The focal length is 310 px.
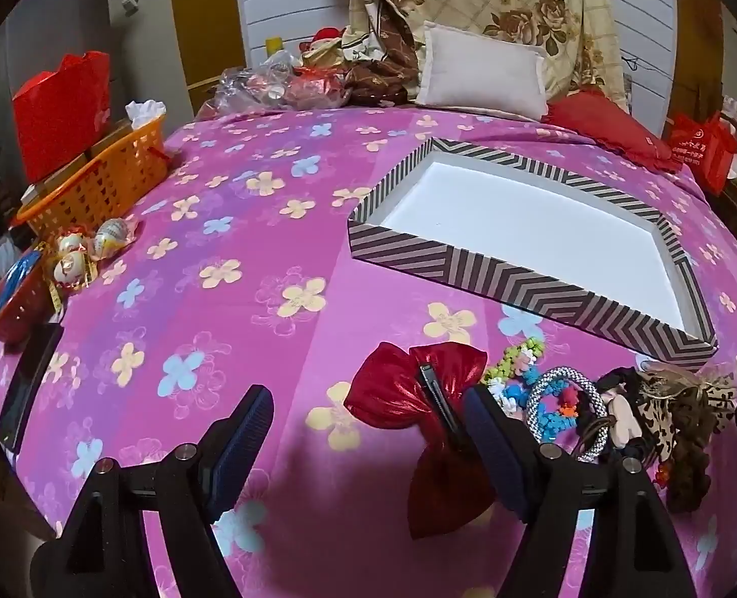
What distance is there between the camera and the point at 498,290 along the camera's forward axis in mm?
202

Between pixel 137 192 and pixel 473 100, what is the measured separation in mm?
845

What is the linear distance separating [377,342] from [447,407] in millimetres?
69

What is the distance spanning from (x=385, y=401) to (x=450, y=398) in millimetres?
33

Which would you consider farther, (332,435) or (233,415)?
(332,435)

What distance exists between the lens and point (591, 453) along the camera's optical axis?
118mm

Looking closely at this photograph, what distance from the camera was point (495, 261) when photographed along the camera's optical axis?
185 millimetres

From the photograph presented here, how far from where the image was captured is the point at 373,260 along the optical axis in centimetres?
23.9

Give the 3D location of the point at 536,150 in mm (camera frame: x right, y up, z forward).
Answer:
(288, 258, 433)

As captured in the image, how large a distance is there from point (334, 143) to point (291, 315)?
1.171 ft

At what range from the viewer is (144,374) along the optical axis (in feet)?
0.596

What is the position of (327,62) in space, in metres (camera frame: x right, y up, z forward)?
(-0.132, 0.768, 0.783)

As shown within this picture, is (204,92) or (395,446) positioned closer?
(395,446)

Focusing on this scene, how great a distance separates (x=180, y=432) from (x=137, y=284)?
18.2 centimetres

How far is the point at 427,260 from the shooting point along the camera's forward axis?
213 mm

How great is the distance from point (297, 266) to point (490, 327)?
0.513 ft

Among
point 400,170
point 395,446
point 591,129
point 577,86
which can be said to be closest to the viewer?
point 395,446

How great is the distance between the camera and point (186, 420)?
0.521 ft

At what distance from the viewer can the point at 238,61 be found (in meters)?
0.898

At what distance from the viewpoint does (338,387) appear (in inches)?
6.84

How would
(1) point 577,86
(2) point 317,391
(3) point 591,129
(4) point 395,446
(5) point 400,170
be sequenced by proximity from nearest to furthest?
(4) point 395,446 < (2) point 317,391 < (5) point 400,170 < (3) point 591,129 < (1) point 577,86

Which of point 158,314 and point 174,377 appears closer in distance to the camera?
point 174,377

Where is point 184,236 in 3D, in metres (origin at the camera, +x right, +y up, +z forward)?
(-0.206, 0.072, 0.300)
